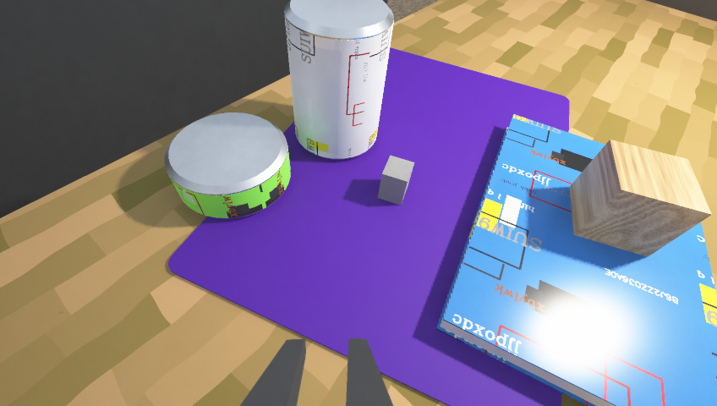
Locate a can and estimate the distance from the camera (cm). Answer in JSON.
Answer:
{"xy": [229, 165], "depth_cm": 22.7}

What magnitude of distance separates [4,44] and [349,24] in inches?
19.27

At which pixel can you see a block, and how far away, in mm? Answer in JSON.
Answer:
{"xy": [395, 179], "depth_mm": 243}

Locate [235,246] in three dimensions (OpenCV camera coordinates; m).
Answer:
(-0.084, 0.030, 0.228)

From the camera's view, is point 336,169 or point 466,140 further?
point 466,140

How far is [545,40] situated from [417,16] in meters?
0.185

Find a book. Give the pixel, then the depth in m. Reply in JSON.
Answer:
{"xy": [580, 288], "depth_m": 0.209}

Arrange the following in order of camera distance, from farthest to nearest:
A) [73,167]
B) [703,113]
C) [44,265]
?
[73,167] > [703,113] > [44,265]

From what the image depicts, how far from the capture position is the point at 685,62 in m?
0.460

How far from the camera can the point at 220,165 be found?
227 millimetres

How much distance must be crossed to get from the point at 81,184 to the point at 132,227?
0.064 meters

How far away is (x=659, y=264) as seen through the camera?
0.225 meters

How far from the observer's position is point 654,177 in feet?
0.675

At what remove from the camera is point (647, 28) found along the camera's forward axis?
52.5cm

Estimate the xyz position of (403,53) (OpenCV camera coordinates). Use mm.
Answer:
(56, -185, 413)

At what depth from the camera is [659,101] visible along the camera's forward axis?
0.391m

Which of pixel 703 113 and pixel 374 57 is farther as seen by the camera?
pixel 703 113

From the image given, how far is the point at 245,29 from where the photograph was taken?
658 millimetres

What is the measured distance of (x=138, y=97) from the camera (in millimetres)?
572

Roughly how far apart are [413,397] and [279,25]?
749 mm
